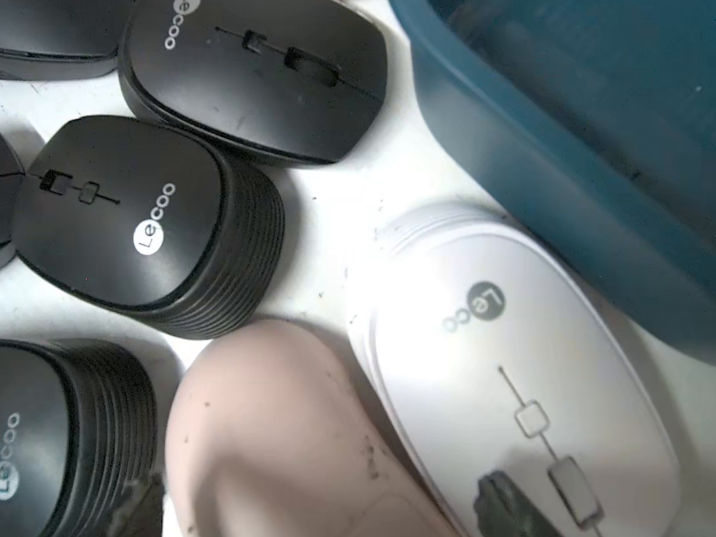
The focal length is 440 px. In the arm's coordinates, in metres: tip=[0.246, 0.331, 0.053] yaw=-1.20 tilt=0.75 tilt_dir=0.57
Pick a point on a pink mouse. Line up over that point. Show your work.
Pink mouse: at (298, 468)
Where the gripper would land: (329, 488)
Error right in the picture ≈ -0.007 m
Error up in the picture ≈ 0.004 m
Picture right, in the arm's axes = (cos(yaw), sin(yaw)) = (cos(-1.20), sin(-1.20)) = (0.362, -0.932)
Picture up, in the arm's axes = (-sin(yaw), cos(yaw)) = (0.932, 0.362)
Move = error right × picture right + error up × picture up = -0.007 × (0.362, -0.932) + 0.004 × (0.932, 0.362) = (0.001, 0.008) m
Target = tip + move = (0.246, 0.331) + (0.001, 0.008) = (0.247, 0.339) m
Distance to move = √(0.001² + 0.008²) = 0.008 m
Already lined up (within 0.02 m)? 0.008 < 0.02, so yes
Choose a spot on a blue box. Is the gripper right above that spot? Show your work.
Blue box: at (513, 115)
Where the gripper would land: (329, 488)
Error right in the picture ≈ 0.039 m
Error up in the picture ≈ 0.065 m
Picture right, in the arm's axes = (cos(yaw), sin(yaw)) = (cos(-1.20), sin(-1.20)) = (0.362, -0.932)
Picture up, in the arm's axes = (-sin(yaw), cos(yaw)) = (0.932, 0.362)
Move = error right × picture right + error up × picture up = 0.039 × (0.362, -0.932) + 0.065 × (0.932, 0.362) = (0.075, -0.013) m
Target = tip + move = (0.246, 0.331) + (0.075, -0.013) = (0.321, 0.318) m
Distance to move = √(0.075² + (-0.013)²) = 0.076 m
Lined up (within 0.02 m)? 0.076 ≥ 0.02, so no
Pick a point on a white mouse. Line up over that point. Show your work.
White mouse: at (513, 374)
Where the gripper would land: (329, 488)
Error right in the picture ≈ 0.044 m
Error up in the picture ≈ 0.024 m
Picture right, in the arm's axes = (cos(yaw), sin(yaw)) = (cos(-1.20), sin(-1.20)) = (0.362, -0.932)
Picture up, in the arm's axes = (-sin(yaw), cos(yaw)) = (0.932, 0.362)
Move = error right × picture right + error up × picture up = 0.044 × (0.362, -0.932) + 0.024 × (0.932, 0.362) = (0.038, -0.032) m
Target = tip + move = (0.246, 0.331) + (0.038, -0.032) = (0.284, 0.299) m
Distance to move = √(0.038² + (-0.032)²) = 0.050 m
Already lined up (within 0.02 m)? 0.050 ≥ 0.02, so no
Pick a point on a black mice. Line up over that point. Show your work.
Black mice: at (252, 63)
Where the gripper would land: (329, 488)
Error right in the picture ≈ -0.025 m
Error up in the picture ≈ 0.110 m
Picture right, in the arm's axes = (cos(yaw), sin(yaw)) = (cos(-1.20), sin(-1.20)) = (0.362, -0.932)
Picture up, in the arm's axes = (-sin(yaw), cos(yaw)) = (0.932, 0.362)
Move = error right × picture right + error up × picture up = -0.025 × (0.362, -0.932) + 0.110 × (0.932, 0.362) = (0.093, 0.063) m
Target = tip + move = (0.246, 0.331) + (0.093, 0.063) = (0.339, 0.394) m
Distance to move = √(0.093² + 0.063²) = 0.112 m
Already lined up (within 0.02 m)? 0.112 ≥ 0.02, so no
